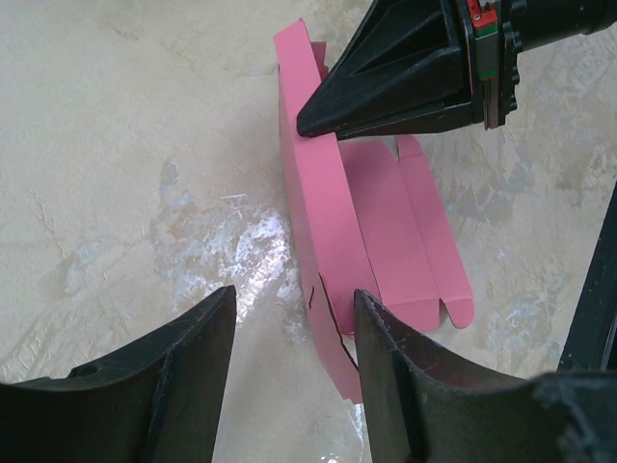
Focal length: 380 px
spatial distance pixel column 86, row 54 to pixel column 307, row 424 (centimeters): 34.2
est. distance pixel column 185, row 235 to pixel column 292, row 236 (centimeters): 7.9
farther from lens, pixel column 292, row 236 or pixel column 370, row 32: pixel column 292, row 236
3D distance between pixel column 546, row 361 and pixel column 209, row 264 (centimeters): 26.1
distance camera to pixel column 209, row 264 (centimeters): 27.5
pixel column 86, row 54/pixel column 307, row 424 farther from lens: pixel column 86, row 54
